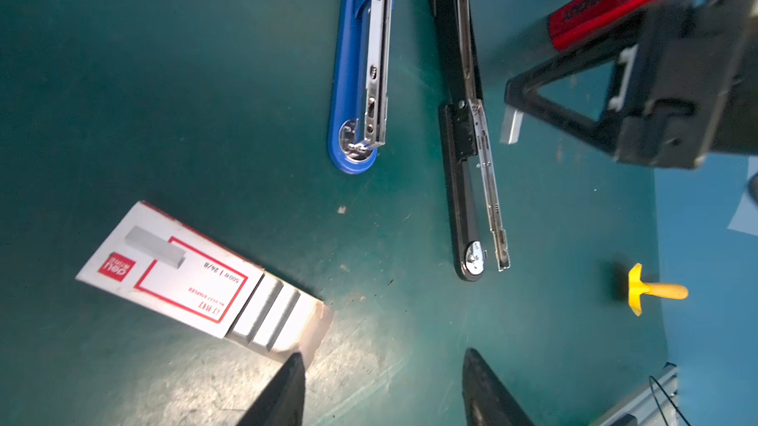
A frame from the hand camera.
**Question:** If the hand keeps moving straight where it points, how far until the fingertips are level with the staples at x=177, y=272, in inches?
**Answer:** 2.0 inches

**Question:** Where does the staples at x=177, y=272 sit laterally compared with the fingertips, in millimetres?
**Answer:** 102 millimetres left

